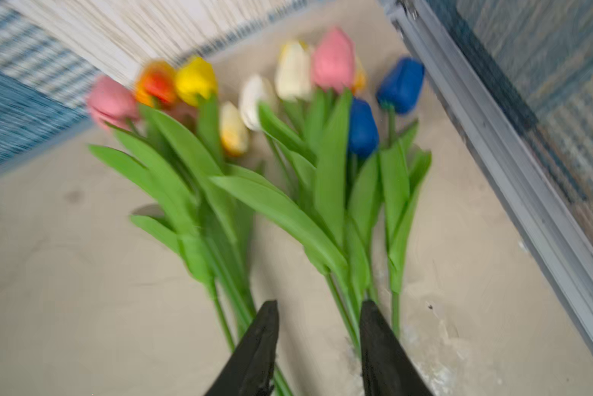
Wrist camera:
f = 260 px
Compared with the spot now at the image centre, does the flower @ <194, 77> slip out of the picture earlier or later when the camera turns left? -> later
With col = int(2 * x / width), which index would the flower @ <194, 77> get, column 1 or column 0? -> column 0
